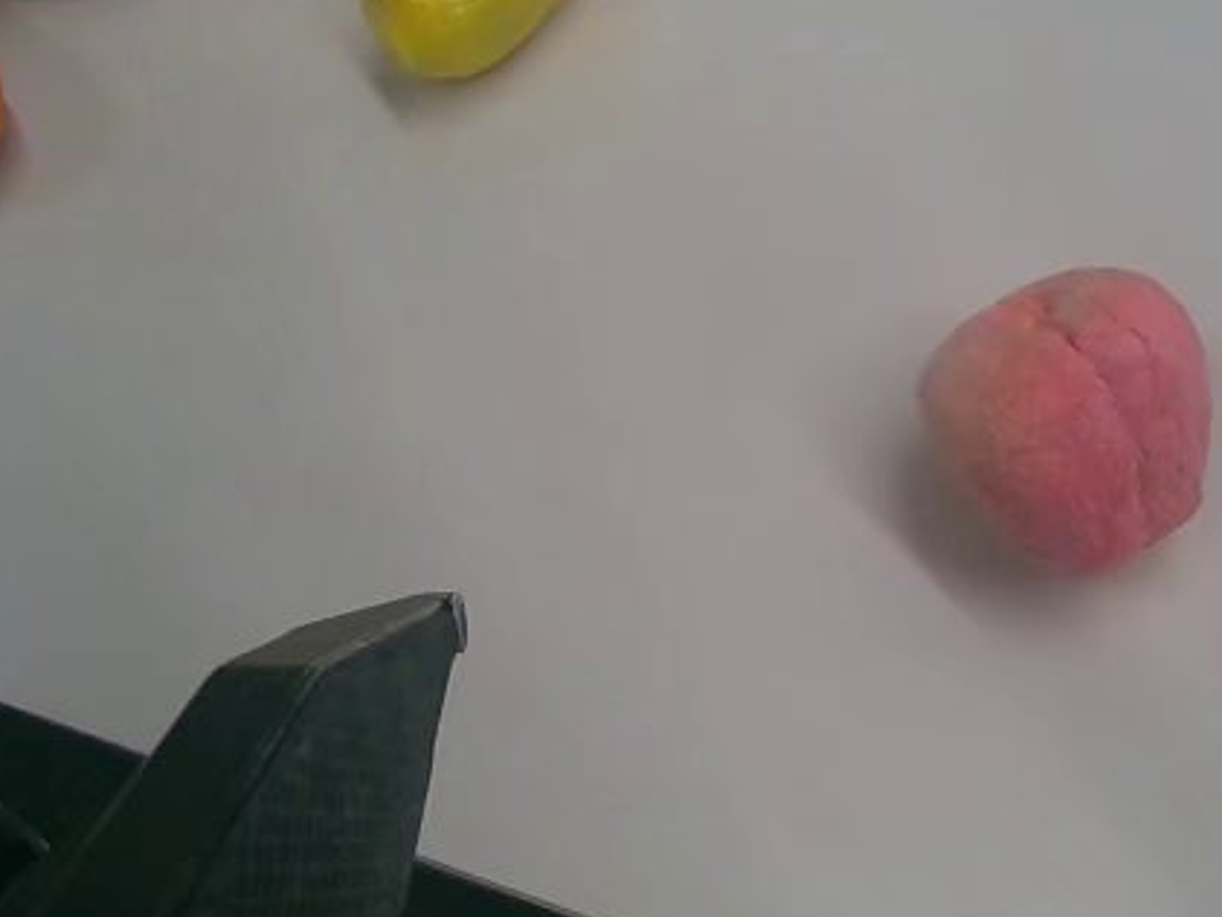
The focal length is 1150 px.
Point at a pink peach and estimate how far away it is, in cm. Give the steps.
Location: (1066, 404)
Opposite edges: (1016, 293), (1143, 548)
Size in the image = sqrt((1143 - 1016)**2 + (548 - 293)**2) = 285 px
Physical size ~ 6.1 cm
Depth = focal length * physical size / size in the image = 1150 * 6.1 / 285 = 24.6 cm
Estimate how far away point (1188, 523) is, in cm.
28.0
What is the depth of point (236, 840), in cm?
6.2
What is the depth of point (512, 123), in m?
0.34
